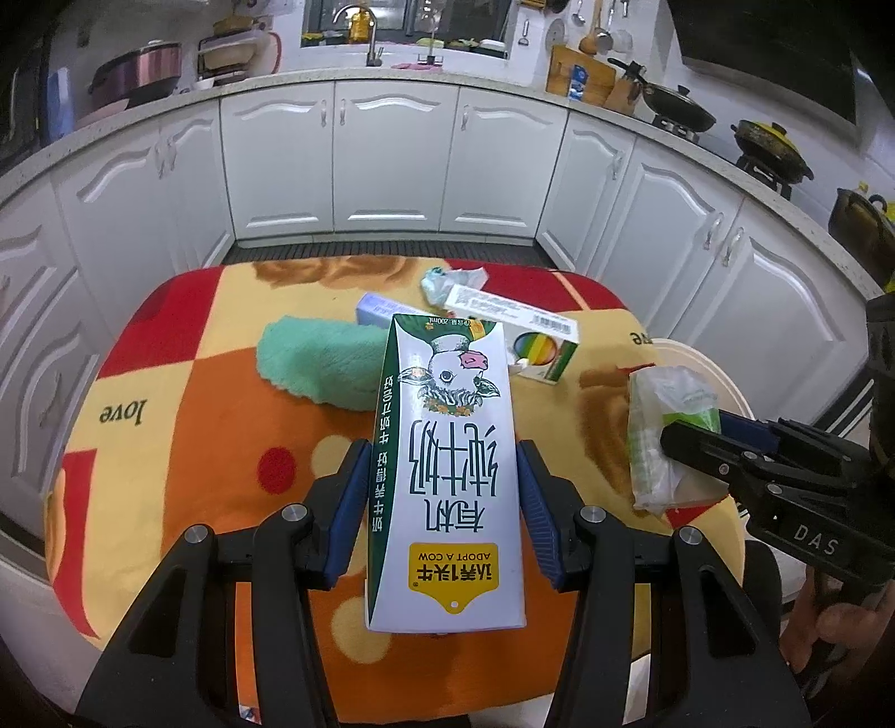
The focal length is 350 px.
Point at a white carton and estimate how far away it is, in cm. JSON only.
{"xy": [442, 509], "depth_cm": 9.7}
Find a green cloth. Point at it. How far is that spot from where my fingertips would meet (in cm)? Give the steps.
Where the fingertips would meet: pixel (441, 456), depth ~ 13.1 cm
Green cloth: pixel (330, 362), depth ~ 20.5 cm
Ahead = object depth - fingertip depth = 20.5 - 13.1 = 7.4 cm
Right of the fingertips ~ -6.8 cm
Down from the fingertips ~ -3.7 cm
Straight-line distance = sqrt(ahead**2 + right**2 + down**2) = sqrt(7.4**2 + (-6.8)**2 + (-3.7)**2) = 10.7 cm
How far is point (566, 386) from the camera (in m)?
0.27
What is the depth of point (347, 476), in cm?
9.5
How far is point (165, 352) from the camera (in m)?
0.24
